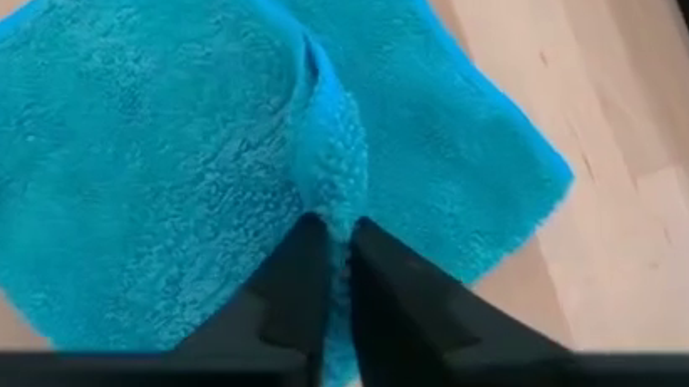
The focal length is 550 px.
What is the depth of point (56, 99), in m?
0.161
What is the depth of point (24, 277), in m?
0.155
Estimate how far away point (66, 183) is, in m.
0.159
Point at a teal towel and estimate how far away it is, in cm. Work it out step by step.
Position in the image: (230, 87)
Endpoints: (7, 294), (438, 22)
Span in pixels = sqrt((438 - 7)^2 + (294 - 22)^2) = 510 px
Actual span: about 15.4 cm
Distance from the camera = focal length * actual span / span in pixels = 550 * 15.4 / 510 = 16.6 cm
